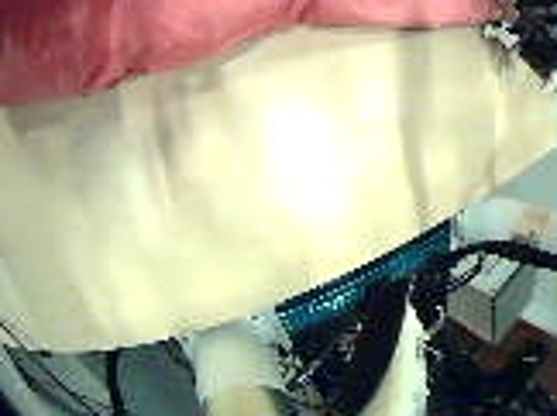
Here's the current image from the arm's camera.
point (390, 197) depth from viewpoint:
30 centimetres.
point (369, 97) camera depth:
25 centimetres.
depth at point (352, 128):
26 centimetres.
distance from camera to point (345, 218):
29 centimetres.
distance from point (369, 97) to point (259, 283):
23 centimetres.
